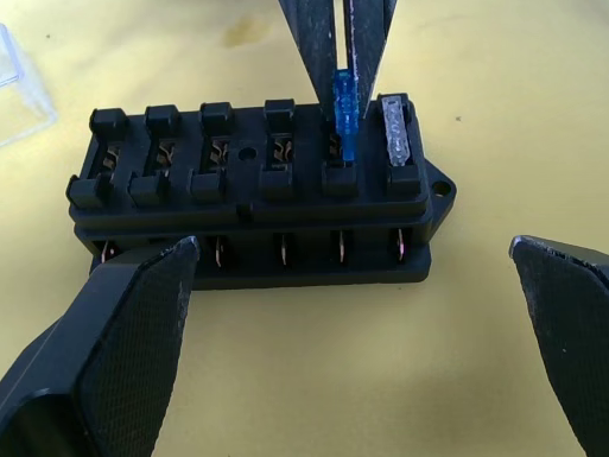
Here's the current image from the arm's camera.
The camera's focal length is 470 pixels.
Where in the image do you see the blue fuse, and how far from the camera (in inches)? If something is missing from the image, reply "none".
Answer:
(x=344, y=110), 4.0 inches
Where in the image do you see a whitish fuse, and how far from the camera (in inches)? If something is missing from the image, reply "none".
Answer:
(x=397, y=132), 4.1 inches
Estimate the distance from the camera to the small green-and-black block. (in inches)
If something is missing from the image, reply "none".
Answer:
none
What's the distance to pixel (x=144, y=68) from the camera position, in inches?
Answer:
6.7
